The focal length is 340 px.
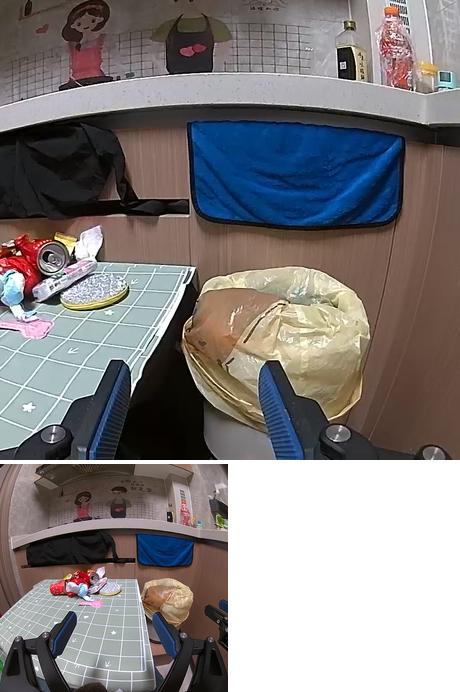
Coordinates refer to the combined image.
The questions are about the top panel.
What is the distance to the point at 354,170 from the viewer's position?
530 mm

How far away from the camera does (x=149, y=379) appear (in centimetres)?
34.2

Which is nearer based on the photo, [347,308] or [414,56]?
[347,308]

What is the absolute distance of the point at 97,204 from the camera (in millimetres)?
594

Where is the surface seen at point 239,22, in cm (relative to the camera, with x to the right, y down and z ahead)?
(5.1, -70.3, 98.9)

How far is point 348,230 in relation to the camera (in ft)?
1.85

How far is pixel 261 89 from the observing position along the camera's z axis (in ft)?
1.63

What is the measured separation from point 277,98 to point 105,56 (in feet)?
2.80

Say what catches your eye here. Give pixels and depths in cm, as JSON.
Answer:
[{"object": "red drink can", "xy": [53, 256], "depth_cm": 47.9}, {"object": "yellow bag", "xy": [284, 332], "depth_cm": 35.8}, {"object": "pink wrapper", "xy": [25, 327], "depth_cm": 38.1}]

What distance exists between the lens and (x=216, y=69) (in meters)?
1.04

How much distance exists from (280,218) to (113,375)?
0.48m

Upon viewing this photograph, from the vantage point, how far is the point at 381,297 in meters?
0.59

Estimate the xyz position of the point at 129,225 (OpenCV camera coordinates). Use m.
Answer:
(-0.181, -0.009, 0.595)

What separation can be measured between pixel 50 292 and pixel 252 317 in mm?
294

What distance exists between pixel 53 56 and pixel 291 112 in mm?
1037

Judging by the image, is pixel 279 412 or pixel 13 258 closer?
pixel 279 412

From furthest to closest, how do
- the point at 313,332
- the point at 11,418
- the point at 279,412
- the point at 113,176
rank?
the point at 113,176, the point at 313,332, the point at 11,418, the point at 279,412

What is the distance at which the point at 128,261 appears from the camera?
2.008ft
